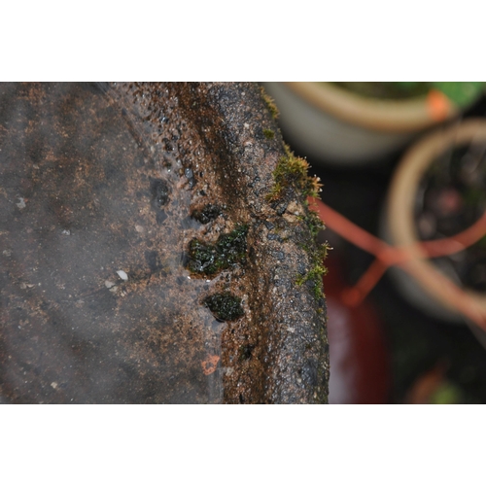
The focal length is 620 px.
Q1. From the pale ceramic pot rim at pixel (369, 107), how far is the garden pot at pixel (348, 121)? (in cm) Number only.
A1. 2.8

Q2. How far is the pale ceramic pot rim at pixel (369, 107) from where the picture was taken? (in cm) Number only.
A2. 65.2

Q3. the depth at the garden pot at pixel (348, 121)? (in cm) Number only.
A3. 66.6

